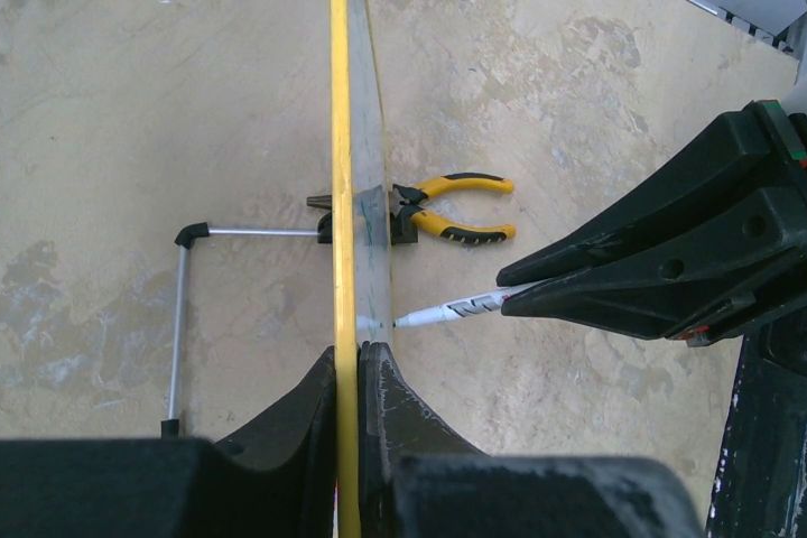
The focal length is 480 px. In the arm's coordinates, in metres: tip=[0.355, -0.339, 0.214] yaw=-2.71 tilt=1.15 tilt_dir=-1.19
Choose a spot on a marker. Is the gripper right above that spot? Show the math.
Marker: at (484, 303)
Spot straight below the gripper: (359, 352)
Offset right in the image ≈ 0.071 m
Offset up in the image ≈ 0.039 m
Image right, in the arm's axes = (cos(yaw), sin(yaw)) = (cos(-2.71), sin(-2.71)) = (-0.908, -0.418)
Image up, in the arm's axes = (-sin(yaw), cos(yaw)) = (0.418, -0.908)
Move = offset right × image right + offset up × image up = 0.071 × (-0.908, -0.418) + 0.039 × (0.418, -0.908) = (-0.048, -0.065) m
Target = tip + move = (0.355, -0.339) + (-0.048, -0.065) = (0.307, -0.404) m
Distance to move = √((-0.048)² + (-0.065)²) = 0.081 m
Lined up (within 0.02 m)? 0.081 ≥ 0.02, so no
